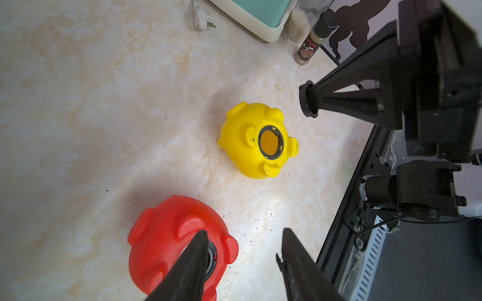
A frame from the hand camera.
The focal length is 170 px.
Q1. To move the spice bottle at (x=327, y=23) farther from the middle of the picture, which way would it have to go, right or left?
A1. Right

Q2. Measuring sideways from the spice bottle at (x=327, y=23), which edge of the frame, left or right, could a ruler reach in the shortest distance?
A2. Right

